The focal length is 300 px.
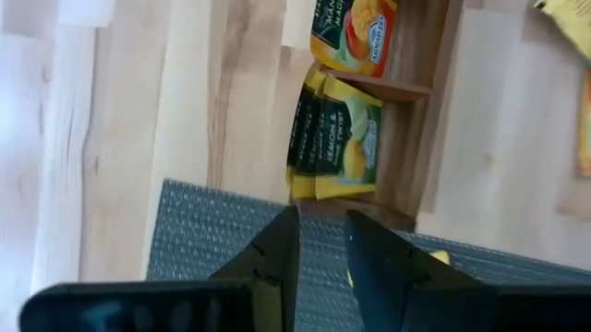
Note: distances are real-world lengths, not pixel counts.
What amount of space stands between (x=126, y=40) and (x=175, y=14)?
0.04m

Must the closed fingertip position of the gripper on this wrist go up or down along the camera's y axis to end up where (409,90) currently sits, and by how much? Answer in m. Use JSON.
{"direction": "up", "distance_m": 0.067}

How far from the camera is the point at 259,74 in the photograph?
0.751 feet

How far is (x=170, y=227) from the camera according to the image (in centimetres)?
23.5

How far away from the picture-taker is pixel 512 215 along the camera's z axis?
0.733 ft

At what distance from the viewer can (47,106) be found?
0.775ft

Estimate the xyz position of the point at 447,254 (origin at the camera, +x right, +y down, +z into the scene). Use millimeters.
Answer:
(113, 65, 226)

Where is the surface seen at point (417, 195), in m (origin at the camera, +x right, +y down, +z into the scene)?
(0.070, 0.016, 0.176)

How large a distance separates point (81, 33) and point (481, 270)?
0.36m

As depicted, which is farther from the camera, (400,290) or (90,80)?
(90,80)

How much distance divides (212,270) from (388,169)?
0.505ft

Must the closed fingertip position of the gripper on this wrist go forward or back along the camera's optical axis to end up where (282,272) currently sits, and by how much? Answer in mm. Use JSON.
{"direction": "back", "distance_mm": 46}

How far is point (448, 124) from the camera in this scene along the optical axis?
0.22m

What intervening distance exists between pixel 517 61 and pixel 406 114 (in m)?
0.10

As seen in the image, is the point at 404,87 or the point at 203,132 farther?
the point at 203,132

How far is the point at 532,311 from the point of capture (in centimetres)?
3.7

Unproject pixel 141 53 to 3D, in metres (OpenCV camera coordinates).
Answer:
(-0.122, -0.090, 0.232)

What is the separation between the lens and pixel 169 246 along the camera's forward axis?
0.23m

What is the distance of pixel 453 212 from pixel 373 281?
0.18m

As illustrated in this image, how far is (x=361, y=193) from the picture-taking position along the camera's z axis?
0.19 meters

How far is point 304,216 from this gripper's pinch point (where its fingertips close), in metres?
0.12

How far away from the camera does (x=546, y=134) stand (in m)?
0.22

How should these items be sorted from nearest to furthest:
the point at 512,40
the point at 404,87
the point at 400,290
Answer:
the point at 400,290
the point at 404,87
the point at 512,40

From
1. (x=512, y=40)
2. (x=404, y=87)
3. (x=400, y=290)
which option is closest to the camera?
(x=400, y=290)

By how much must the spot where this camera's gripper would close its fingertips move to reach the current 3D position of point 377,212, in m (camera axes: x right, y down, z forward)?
(0.036, 0.007, 0.067)

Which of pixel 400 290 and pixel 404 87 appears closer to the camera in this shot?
pixel 400 290

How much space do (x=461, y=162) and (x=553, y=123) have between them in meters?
0.07
